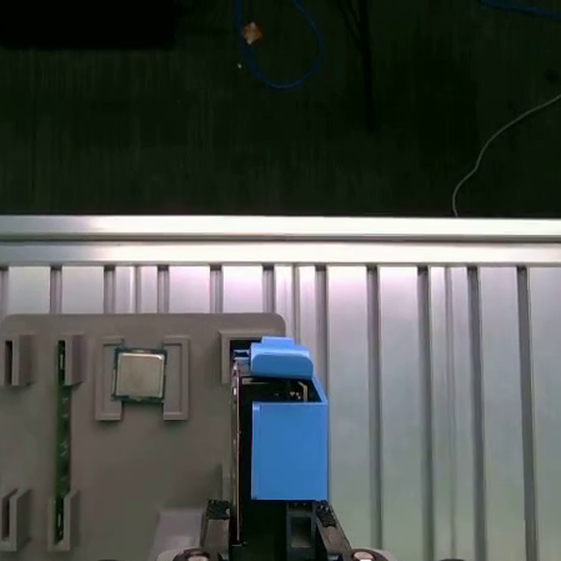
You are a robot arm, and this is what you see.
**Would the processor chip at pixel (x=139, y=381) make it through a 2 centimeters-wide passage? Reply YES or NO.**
NO.

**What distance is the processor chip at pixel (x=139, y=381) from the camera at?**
About 34.3 centimeters.

